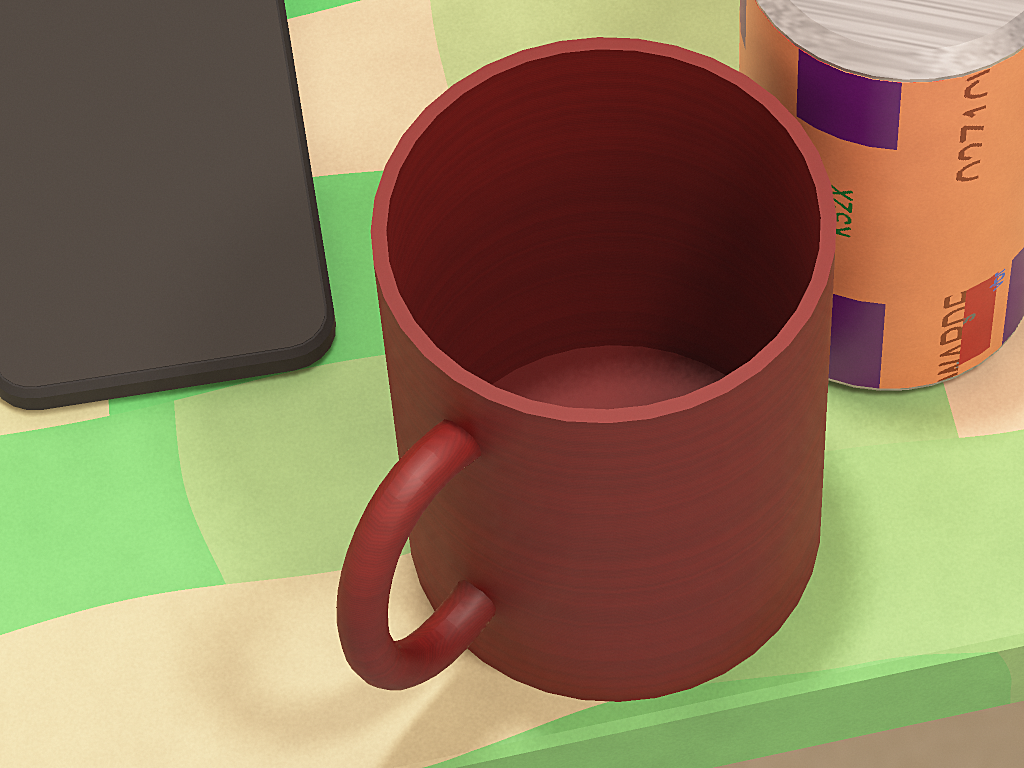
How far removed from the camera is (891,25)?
0.750 m

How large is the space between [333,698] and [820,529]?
109 millimetres

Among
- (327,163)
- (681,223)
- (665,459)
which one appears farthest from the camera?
(327,163)

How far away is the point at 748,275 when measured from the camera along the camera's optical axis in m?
0.808

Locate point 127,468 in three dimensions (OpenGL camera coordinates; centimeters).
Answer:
(-8.4, -1.8, -84.7)

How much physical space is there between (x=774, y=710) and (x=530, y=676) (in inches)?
2.06

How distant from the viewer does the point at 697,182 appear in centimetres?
79.3

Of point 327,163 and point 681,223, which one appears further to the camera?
point 327,163

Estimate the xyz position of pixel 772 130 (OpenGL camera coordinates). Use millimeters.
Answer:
(51, 49, -756)

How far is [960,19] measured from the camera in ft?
2.461

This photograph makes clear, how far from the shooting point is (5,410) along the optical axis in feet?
2.809

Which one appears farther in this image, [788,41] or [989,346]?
[989,346]

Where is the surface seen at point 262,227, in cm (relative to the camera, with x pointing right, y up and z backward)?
(-5.6, 3.5, -86.9)

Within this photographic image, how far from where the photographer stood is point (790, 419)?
74.9cm

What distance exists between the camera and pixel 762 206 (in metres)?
0.782

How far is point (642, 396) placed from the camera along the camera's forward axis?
2.778 ft

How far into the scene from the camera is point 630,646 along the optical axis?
2.597 feet

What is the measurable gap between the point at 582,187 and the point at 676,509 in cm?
8.6

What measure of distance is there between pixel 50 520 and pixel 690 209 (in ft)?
0.514

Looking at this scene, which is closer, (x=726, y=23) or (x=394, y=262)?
(x=394, y=262)

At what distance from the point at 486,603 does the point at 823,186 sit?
11.5 cm

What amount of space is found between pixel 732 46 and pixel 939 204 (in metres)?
0.128

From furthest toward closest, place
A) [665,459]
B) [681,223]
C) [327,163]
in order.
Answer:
1. [327,163]
2. [681,223]
3. [665,459]
